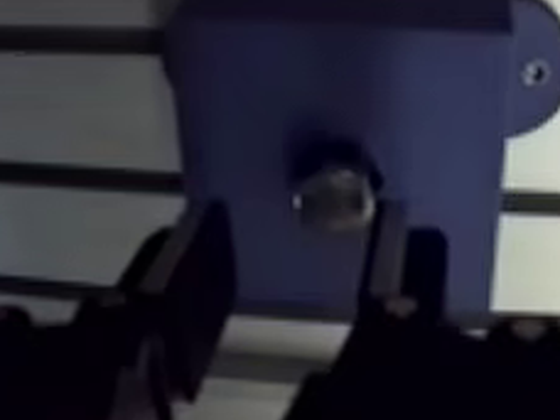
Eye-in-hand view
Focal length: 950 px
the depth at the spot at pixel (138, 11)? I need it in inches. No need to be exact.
11 inches
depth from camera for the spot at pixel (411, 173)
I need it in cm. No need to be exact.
21 centimetres
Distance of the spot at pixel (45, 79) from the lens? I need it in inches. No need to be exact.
12 inches
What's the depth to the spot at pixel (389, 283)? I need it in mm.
148 millimetres
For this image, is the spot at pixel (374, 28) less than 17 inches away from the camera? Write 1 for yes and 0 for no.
1
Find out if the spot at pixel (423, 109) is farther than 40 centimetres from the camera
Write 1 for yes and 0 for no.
0
